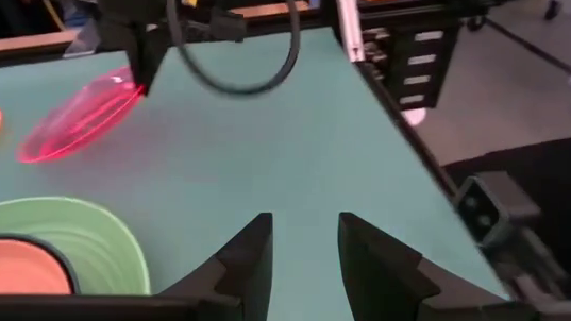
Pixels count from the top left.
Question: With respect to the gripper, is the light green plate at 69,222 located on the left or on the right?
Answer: I'd say left.

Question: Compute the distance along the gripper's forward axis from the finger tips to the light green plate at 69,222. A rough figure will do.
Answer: Something like 6in.

